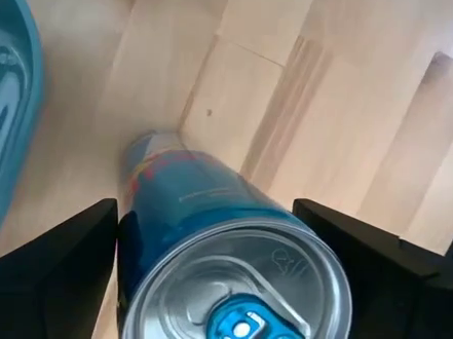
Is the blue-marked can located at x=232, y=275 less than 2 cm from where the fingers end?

Nope.

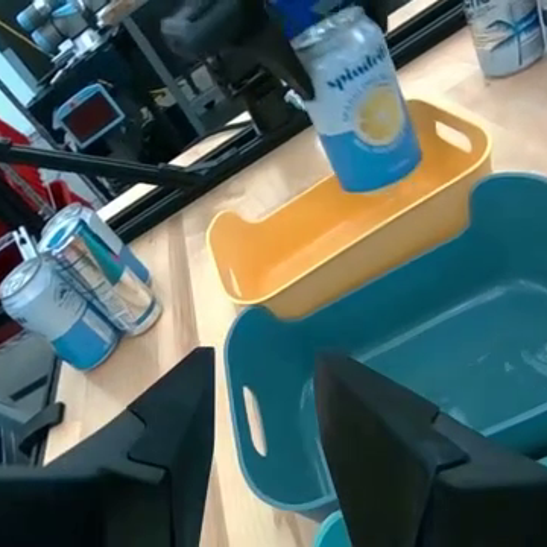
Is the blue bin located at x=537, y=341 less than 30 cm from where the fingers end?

Yep.

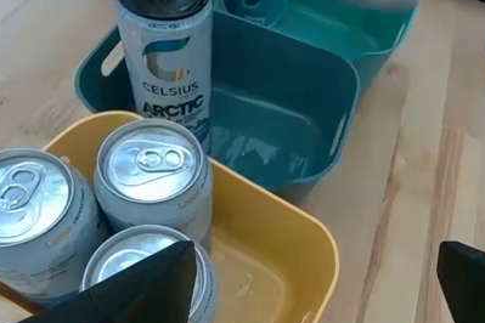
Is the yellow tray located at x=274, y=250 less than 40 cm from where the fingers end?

Yep.

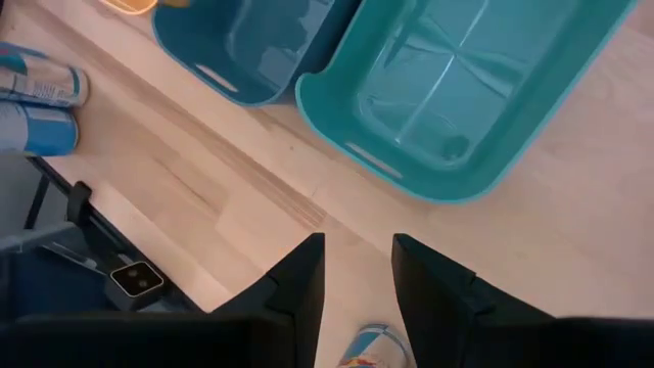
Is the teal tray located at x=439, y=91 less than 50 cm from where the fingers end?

Yep.

